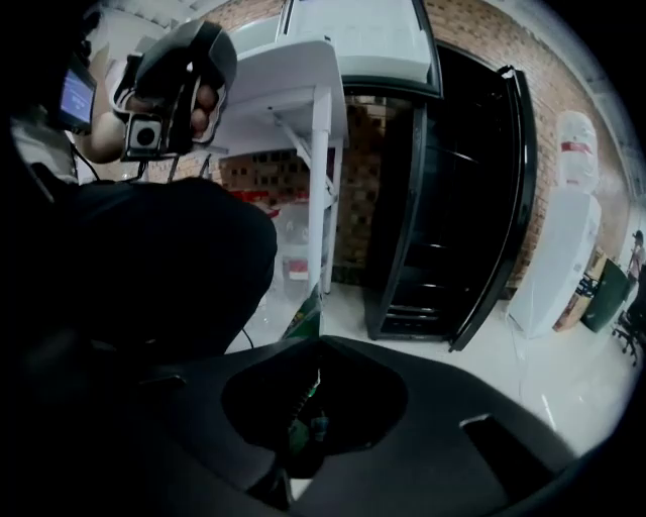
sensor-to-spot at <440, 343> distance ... 21.7 in
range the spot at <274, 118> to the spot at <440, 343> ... 41.9 in
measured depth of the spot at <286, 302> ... 30.5 in
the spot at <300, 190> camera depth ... 31.8 in
